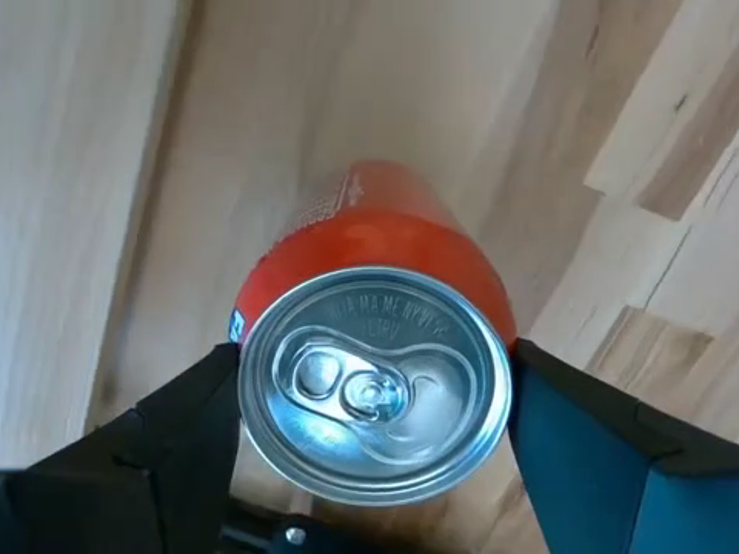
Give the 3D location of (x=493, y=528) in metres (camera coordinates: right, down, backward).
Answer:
(0.067, 0.138, -0.277)

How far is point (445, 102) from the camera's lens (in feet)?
0.66

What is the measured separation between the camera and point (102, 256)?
179mm

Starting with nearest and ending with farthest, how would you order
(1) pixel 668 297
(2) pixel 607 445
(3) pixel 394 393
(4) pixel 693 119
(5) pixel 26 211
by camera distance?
(2) pixel 607 445 → (3) pixel 394 393 → (5) pixel 26 211 → (4) pixel 693 119 → (1) pixel 668 297

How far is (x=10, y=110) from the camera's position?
0.16 metres

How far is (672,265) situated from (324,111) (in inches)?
6.34

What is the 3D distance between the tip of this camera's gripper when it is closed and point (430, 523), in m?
0.21

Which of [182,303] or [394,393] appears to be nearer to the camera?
[394,393]

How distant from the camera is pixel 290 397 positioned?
3.78 inches

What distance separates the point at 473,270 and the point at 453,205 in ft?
0.41

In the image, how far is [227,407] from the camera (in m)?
0.09

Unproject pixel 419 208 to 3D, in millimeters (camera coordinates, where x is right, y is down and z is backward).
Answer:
(11, -15, -110)

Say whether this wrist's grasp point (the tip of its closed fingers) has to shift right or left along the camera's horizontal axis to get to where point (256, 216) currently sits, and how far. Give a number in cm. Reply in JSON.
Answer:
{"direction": "left", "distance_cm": 5.1}

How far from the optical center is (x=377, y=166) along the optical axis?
0.599 ft

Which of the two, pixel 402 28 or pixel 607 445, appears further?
pixel 402 28

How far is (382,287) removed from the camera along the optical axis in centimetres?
8.9

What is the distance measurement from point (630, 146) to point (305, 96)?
0.429 feet

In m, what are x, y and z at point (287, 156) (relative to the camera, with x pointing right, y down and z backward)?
(-0.035, -0.051, -0.209)

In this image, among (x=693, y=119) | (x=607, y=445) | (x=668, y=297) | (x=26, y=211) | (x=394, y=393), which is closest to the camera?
(x=607, y=445)

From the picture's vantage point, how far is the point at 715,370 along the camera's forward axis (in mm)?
240

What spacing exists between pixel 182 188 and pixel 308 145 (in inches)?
2.34

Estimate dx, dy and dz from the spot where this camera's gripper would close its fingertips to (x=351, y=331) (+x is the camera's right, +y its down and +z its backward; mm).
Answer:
(-4, -10, 18)

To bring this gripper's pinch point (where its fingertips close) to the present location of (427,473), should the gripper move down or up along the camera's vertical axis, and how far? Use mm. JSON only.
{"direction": "down", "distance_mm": 18}

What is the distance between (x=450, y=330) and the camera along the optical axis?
9.2cm

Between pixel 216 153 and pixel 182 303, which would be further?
pixel 182 303

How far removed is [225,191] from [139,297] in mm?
71

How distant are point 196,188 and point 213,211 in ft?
0.04
